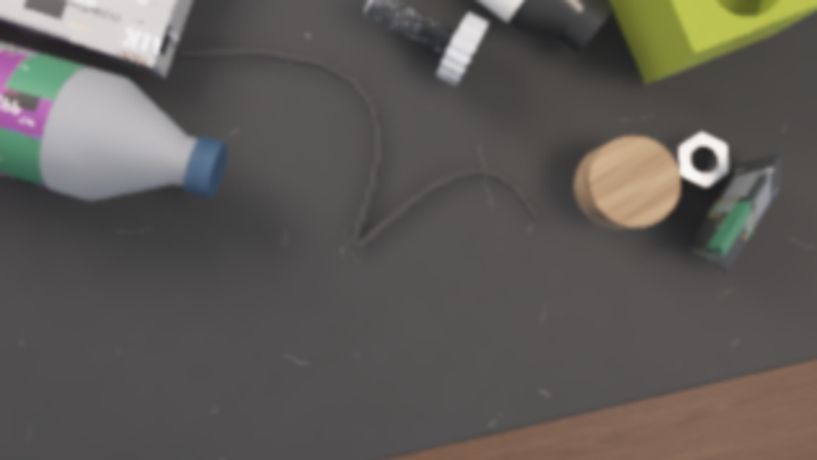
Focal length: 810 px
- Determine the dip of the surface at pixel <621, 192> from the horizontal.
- about 0°
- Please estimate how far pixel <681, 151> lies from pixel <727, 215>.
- about 1.7 inches
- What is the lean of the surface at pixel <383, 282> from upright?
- about 90°
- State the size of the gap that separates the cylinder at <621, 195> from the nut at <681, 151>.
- about 0.3 inches
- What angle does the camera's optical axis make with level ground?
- about 88°
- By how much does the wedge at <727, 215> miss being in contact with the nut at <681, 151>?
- about 0.3 inches
